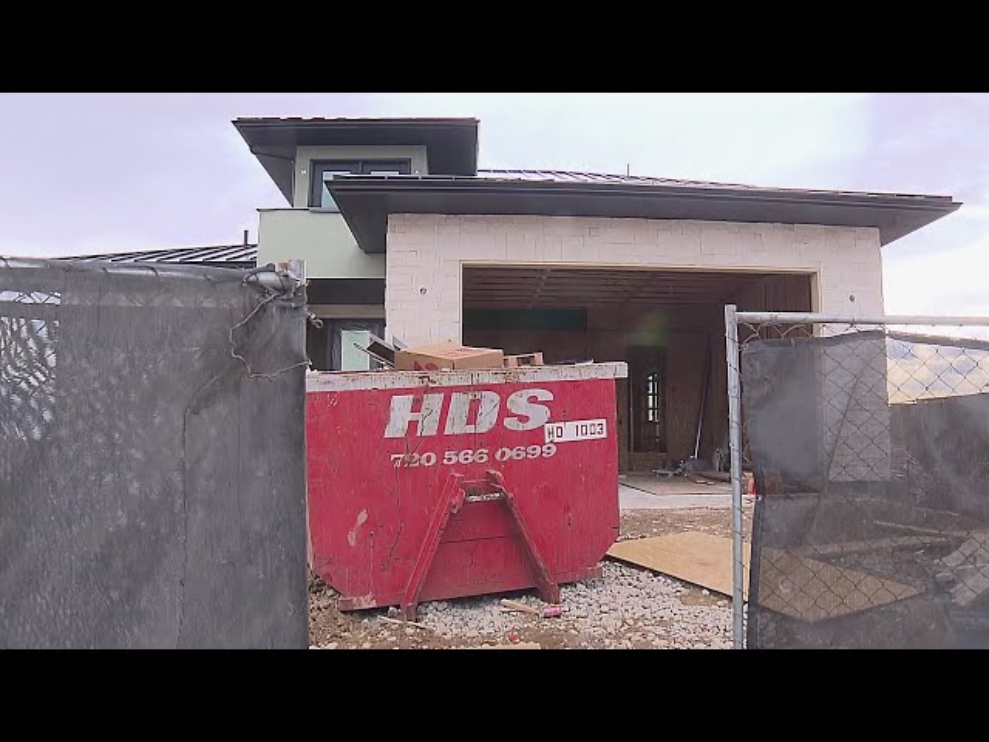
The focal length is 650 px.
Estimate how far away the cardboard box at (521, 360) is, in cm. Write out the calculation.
Opposite edges: (503, 362), (543, 358)
True span ~ 32.1 cm
Span in pixels = sqrt((543 - 503)**2 + (362 - 358)**2) = 40 px
Distance = focal length * true span / span in pixels = 650 * 32.1 / 40 = 521.6 cm
